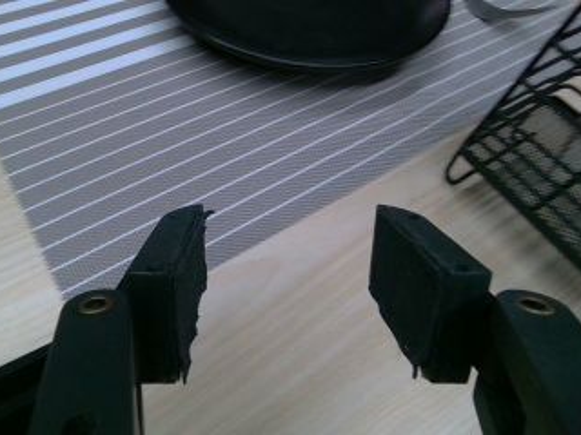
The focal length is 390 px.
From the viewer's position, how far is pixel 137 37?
0.856 ft

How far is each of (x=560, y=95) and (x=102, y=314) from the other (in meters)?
0.334

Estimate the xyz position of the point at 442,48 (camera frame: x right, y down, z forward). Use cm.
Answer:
(11.1, -12.5, 29.9)

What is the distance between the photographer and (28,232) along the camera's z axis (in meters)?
0.179

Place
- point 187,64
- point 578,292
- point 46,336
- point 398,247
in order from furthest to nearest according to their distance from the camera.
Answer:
1. point 187,64
2. point 578,292
3. point 46,336
4. point 398,247

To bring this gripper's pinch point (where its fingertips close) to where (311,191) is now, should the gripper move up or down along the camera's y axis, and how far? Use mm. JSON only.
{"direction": "up", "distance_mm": 21}

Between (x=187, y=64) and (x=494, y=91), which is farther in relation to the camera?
(x=494, y=91)

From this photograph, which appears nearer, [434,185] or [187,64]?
[434,185]

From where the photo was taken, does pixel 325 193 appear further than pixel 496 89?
No

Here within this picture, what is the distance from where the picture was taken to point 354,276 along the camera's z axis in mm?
195

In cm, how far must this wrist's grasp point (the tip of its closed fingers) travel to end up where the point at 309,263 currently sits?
8.3

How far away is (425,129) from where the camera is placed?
253 mm

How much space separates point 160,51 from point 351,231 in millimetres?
175

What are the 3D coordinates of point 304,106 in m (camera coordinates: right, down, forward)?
(0.008, -0.070, 0.249)

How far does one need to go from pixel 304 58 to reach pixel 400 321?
0.620 feet

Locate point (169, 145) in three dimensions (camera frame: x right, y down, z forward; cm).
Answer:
(-6.9, -4.1, 21.8)

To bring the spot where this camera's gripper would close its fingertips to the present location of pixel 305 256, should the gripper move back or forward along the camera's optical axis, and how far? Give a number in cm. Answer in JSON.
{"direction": "forward", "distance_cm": 8.3}

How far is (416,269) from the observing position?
0.083 meters

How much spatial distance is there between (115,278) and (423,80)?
0.767ft

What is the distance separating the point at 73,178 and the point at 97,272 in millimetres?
57

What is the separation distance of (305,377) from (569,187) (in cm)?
18.5

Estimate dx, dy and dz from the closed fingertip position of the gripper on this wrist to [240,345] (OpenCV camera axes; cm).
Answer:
(-2.2, 4.9, 5.6)

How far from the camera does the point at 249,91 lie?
0.249 m

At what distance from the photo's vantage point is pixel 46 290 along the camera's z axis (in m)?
0.167

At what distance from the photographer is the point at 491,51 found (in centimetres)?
30.5

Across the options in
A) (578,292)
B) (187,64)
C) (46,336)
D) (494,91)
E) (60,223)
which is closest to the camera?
(46,336)

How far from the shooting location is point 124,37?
0.259 meters
